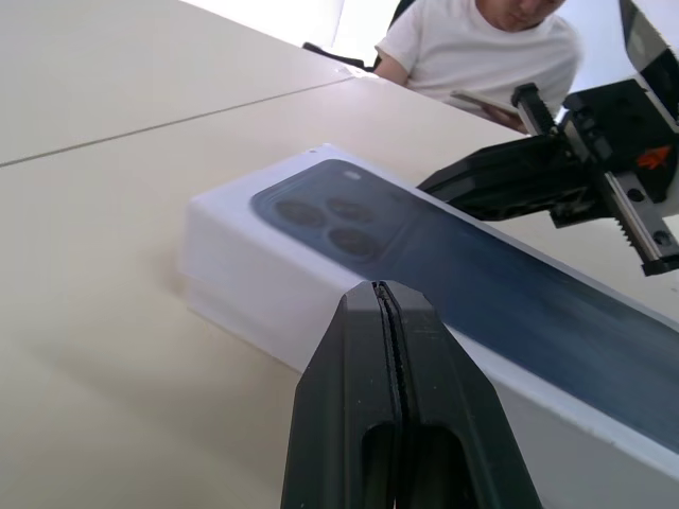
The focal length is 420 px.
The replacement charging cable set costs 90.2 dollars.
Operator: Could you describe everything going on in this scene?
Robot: A white box with a picture of a dark phone on its top rests on a pale tabletop, with the closed black jaws of a gripper in front of it. Another black gripper reaches in from the right. In the background, a person in a white T-shirt sits looking down at something flat in their hand.
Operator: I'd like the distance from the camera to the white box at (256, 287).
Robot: 121 mm
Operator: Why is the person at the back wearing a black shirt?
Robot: The shirt is white, not black.
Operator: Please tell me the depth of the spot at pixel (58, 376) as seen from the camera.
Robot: 110 mm
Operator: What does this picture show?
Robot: It shows a white phone box on a light table between two black grippers, with a person sitting behind.
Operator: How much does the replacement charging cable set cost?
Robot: 90.2 dollars
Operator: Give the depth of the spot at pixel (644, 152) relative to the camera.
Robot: 162 mm
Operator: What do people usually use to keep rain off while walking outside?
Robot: An umbrella
